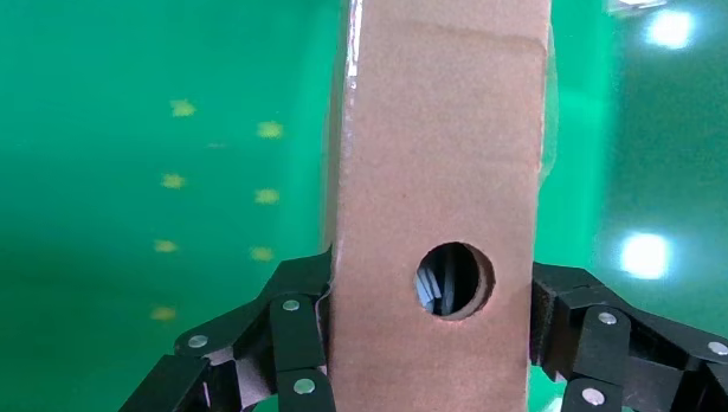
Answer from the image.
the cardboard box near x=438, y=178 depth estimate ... 12.6 cm
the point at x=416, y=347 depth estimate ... 12.5 cm
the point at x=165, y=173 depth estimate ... 42.3 cm
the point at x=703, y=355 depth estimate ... 9.7 cm
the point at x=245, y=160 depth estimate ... 43.8 cm
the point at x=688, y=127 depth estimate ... 55.3 cm
